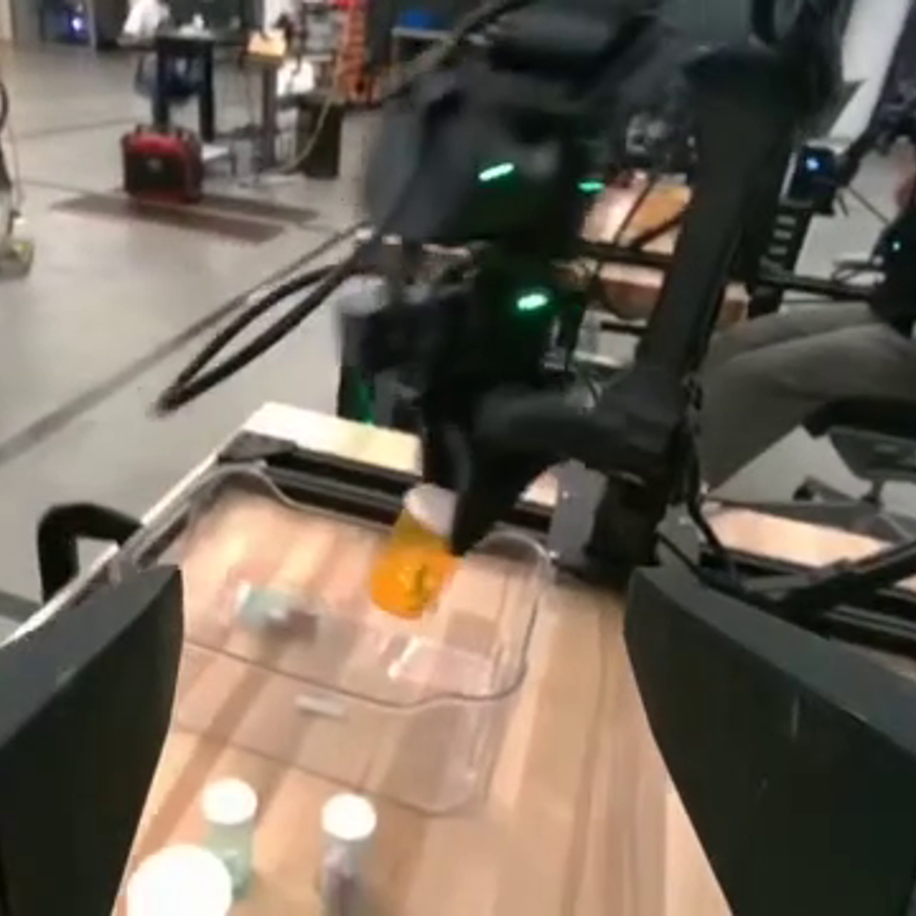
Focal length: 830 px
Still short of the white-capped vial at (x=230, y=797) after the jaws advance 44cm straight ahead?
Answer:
no
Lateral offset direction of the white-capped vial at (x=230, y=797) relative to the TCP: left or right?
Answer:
left
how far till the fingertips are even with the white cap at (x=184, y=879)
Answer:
18.8cm
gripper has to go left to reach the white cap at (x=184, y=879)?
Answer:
yes
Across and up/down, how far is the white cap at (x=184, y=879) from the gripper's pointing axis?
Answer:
left by 8.4cm, down by 24.8cm
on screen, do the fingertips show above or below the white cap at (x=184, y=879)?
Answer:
above
